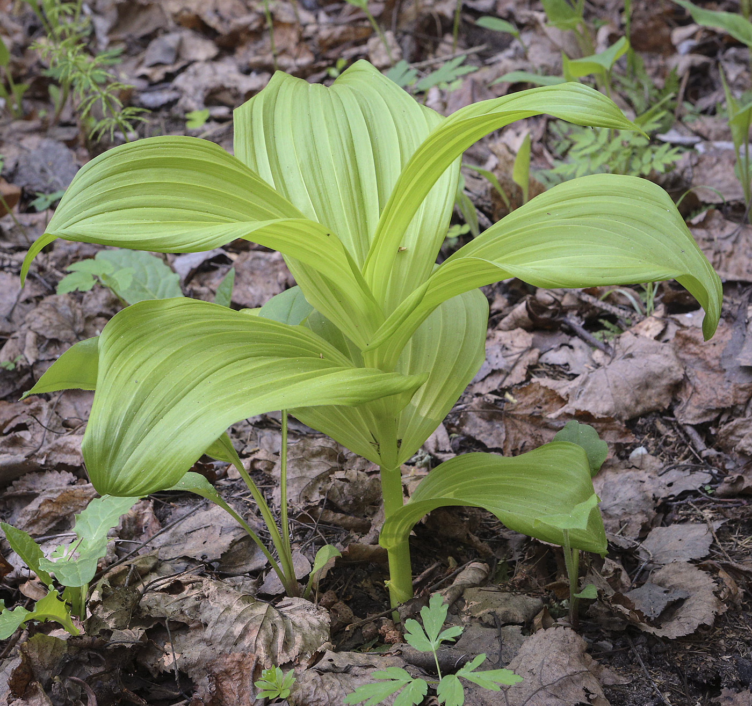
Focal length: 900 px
Question: What would the decaying leaf near (229,625) measure tip to tip in centimeters? A rough figure will do. Digits only.
Answer: 9

Question: The green plant near (353,293): how wide in centimeters? A rough figure will do. Digits only.
Answer: 30

Question: Judging from the image, how far is the bright yellow-green leaf near (199,373) from the broad green leaf near (204,218) in centimeters? A rough figure will do. Digits only.
Answer: 7

Question: Between the green plant near (353,293) and the thin green stem near (284,487), what's the distance in centimeters? A rough figure will do. Digits only.
Answer: 12

